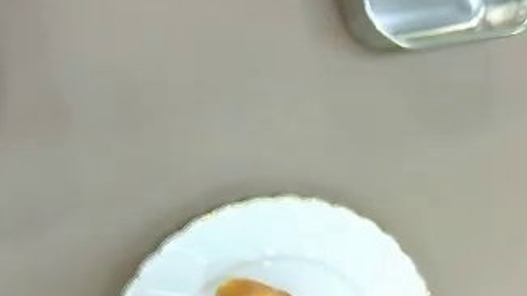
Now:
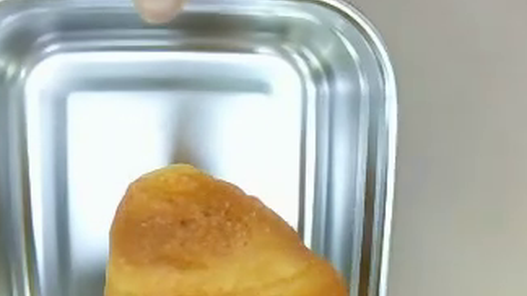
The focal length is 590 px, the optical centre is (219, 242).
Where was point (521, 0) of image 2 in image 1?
out of view
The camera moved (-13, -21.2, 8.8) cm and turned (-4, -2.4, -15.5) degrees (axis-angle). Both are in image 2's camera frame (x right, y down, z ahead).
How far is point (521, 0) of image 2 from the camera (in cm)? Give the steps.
Match in image 1: out of view, so can't triangulate
Depth by eye ≈ 20.0 cm
